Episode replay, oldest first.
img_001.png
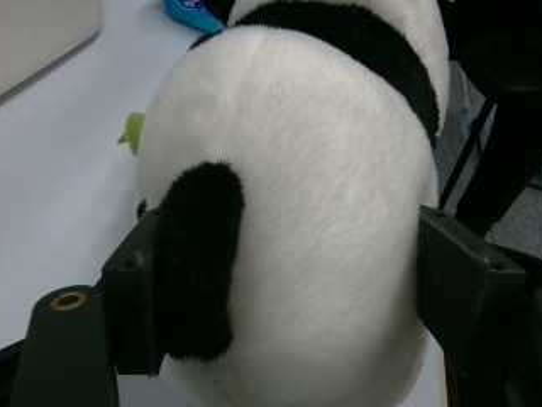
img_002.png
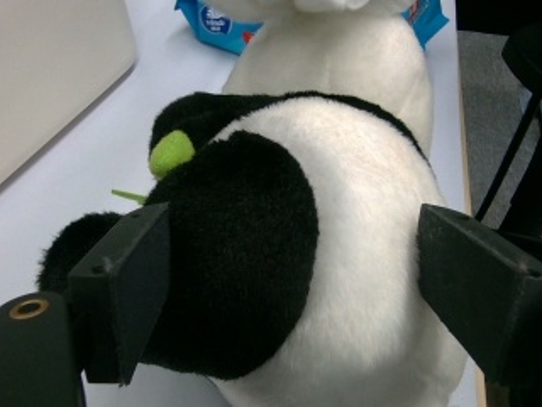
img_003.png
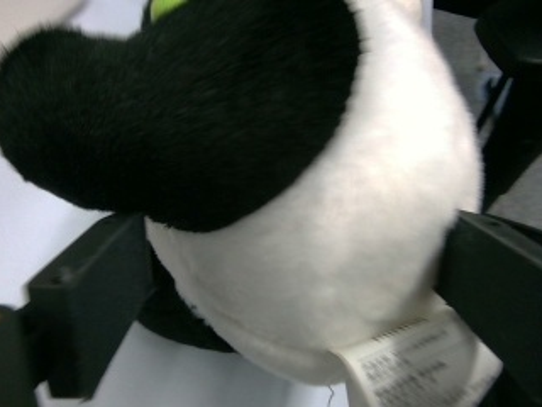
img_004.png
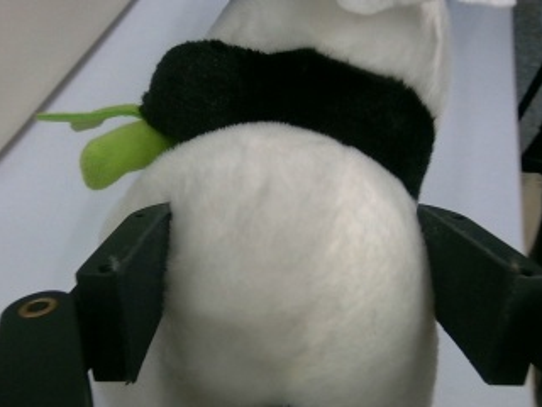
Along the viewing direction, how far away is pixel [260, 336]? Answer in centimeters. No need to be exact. about 8cm
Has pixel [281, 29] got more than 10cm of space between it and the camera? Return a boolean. true
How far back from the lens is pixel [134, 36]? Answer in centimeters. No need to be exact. about 29cm
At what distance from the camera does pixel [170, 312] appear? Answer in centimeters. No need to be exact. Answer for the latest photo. about 9cm
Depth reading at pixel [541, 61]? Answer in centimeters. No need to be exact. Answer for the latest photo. about 118cm
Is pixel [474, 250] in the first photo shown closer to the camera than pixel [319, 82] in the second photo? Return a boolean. true
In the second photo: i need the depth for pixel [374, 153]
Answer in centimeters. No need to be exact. about 13cm
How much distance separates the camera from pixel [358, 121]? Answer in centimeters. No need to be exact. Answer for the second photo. about 13cm
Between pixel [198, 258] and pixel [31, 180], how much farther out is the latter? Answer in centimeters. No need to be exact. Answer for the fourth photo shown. about 15cm
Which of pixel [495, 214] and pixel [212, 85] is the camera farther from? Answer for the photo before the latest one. pixel [495, 214]
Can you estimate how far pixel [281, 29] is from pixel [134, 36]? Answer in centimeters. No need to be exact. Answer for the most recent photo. about 19cm
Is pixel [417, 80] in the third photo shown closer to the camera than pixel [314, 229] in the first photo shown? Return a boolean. false
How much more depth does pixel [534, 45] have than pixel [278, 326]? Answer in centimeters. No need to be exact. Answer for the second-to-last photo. about 20cm
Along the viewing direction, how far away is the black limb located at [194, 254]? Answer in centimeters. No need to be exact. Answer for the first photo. about 7cm
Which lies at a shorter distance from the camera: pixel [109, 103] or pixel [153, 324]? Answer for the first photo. pixel [153, 324]
